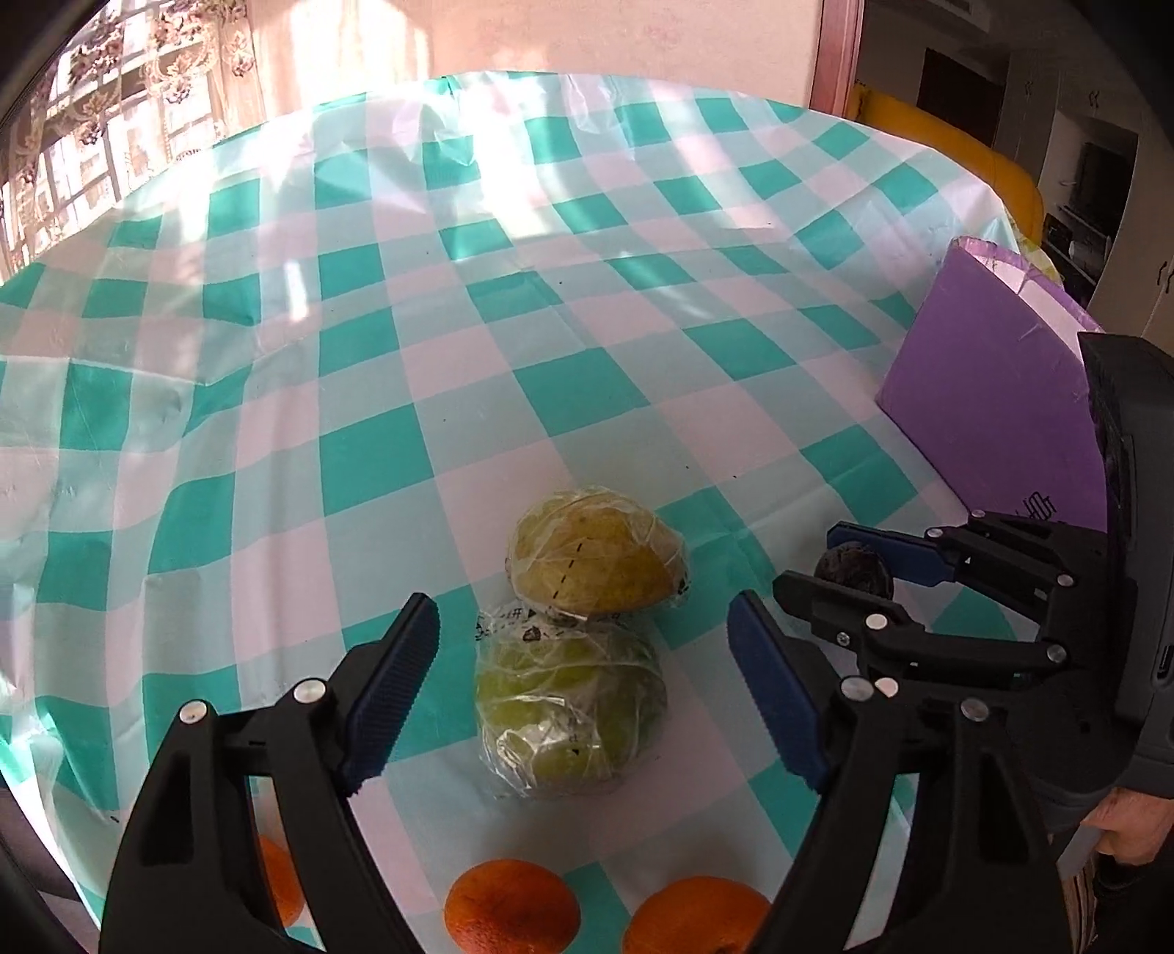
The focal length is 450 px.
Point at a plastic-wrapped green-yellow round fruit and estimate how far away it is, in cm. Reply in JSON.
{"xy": [588, 551], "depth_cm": 12.5}
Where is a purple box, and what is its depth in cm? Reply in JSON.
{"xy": [963, 365], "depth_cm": 17.1}
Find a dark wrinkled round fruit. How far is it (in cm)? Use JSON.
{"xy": [850, 564], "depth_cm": 14.5}
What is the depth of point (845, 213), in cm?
34.8
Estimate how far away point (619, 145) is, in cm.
39.5
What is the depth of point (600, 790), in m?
0.123
